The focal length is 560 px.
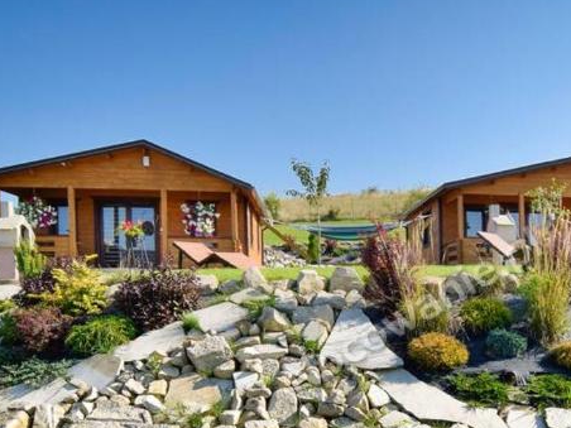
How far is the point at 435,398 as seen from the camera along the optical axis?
15.3 feet

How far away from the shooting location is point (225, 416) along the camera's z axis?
4.73 m

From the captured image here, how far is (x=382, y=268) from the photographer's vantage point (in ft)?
20.2

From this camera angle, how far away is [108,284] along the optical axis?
718 centimetres

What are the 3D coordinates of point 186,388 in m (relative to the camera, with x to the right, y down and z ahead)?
(-0.88, 1.64, 5.29)

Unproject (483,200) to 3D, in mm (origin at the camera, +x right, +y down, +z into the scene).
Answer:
(6272, -456, 17066)

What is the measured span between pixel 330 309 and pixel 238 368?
49.4 inches

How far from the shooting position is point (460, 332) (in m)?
5.53

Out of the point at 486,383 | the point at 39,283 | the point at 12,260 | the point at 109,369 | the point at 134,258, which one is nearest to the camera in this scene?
the point at 486,383

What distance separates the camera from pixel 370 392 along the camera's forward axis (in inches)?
189

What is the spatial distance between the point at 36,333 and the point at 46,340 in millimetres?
107

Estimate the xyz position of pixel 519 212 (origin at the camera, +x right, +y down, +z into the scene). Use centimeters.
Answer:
(706, -8, 1597)

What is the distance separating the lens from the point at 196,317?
6256 millimetres

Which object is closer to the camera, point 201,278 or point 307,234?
point 201,278

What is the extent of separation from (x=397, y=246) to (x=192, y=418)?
275 centimetres

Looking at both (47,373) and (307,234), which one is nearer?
(47,373)

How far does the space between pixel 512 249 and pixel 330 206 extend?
2639 centimetres

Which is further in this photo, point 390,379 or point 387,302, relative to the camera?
point 387,302

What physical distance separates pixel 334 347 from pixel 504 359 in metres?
1.73

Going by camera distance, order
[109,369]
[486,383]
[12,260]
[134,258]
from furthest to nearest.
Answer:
[134,258] > [12,260] > [109,369] > [486,383]

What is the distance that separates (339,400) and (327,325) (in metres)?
1.23

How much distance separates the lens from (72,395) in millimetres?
5334

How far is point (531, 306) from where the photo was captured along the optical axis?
17.9 feet
